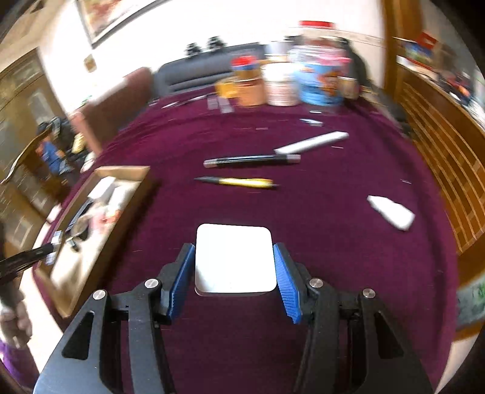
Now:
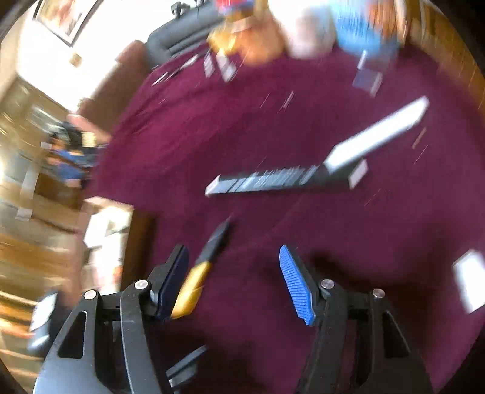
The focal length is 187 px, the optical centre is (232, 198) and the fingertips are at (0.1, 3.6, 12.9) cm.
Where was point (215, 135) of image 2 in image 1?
[209, 142]
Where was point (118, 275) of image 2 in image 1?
[115, 218]
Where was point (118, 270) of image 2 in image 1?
[117, 213]
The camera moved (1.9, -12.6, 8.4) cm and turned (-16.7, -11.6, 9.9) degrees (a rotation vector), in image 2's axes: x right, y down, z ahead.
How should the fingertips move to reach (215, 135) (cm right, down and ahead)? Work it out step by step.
In image 1: (209, 142)
Lens distortion: small
With the camera's turn undone = (209, 142) rotated by (16.7, 11.6, -9.9) degrees = (231, 78)
Parallax in y = 78 − 135 = -57 px
Pixels from centre = 78 − 198 = -120 px
Depth = (focal length × move down − pixels from centre × move ahead) / parallax = (187 × (-12.6) − (-120) × 8.4) / (-57) = (-2356.2 − (-1008)) / (-57) = -1348.2 / (-57) = 23.7 cm
Right of the camera ≈ -2.3 cm
Down from the camera ≈ -8.4 cm
From the fingertips = (right, down, depth) − fingertips = (-2.3, -8.4, 23.7) − (0.1, 3.6, 12.9) = (-2.4, -12.0, 10.8) cm
Between the fingers? no
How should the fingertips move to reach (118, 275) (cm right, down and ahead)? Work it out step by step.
In image 1: (115, 218)
Lens distortion: too large to triangulate
Estimated depth ≈ 19.3 cm
Right of the camera ≈ -14.6 cm
Down from the camera ≈ 9.9 cm
From the fingertips = (right, down, depth) − fingertips = (-14.6, 9.9, 19.3) − (0.1, 3.6, 12.9) = (-14.7, 6.3, 6.4) cm
Between the fingers? no
